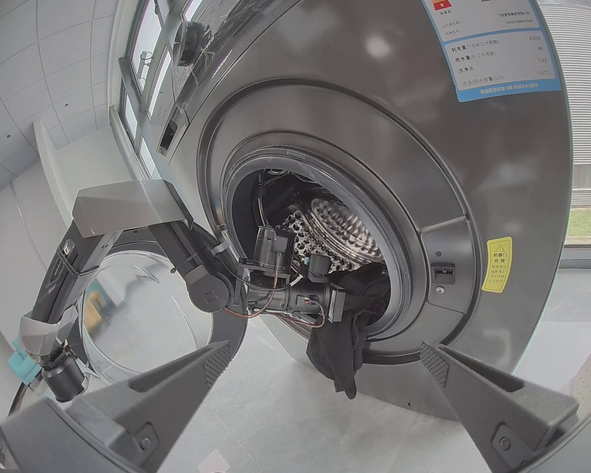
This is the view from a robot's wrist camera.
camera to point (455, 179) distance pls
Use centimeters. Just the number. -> 10.9
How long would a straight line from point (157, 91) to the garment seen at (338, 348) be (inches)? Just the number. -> 21.9
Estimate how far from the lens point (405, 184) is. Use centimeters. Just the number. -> 14.1
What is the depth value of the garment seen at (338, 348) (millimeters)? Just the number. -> 275
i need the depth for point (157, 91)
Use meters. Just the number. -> 0.303
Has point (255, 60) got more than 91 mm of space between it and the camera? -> yes
